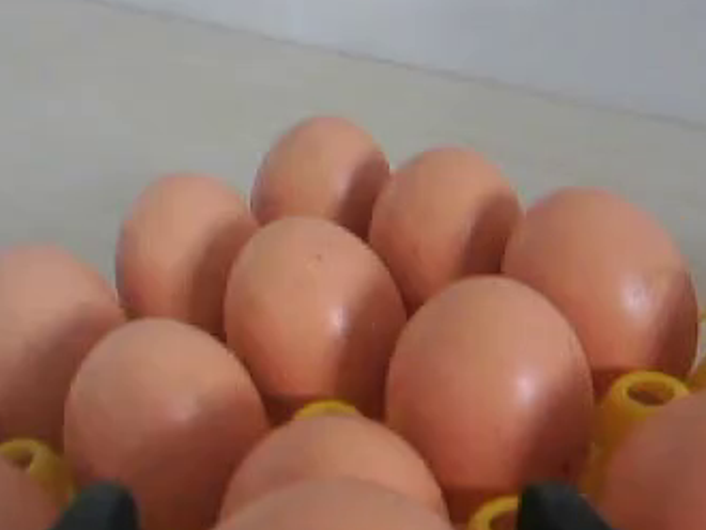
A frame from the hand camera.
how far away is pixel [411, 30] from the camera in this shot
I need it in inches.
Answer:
20.1 inches
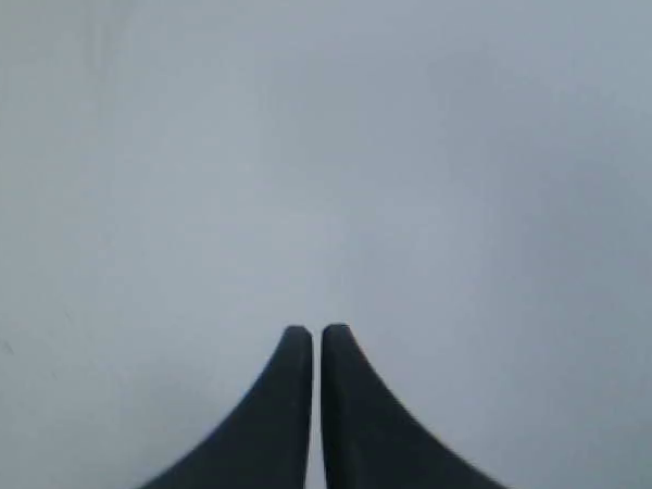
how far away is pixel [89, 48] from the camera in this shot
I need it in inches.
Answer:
14.0 inches
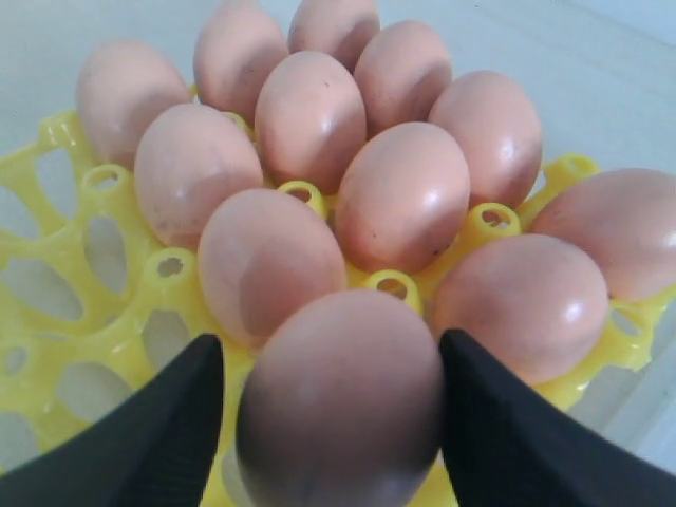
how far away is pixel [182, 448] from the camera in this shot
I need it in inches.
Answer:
3.2 inches
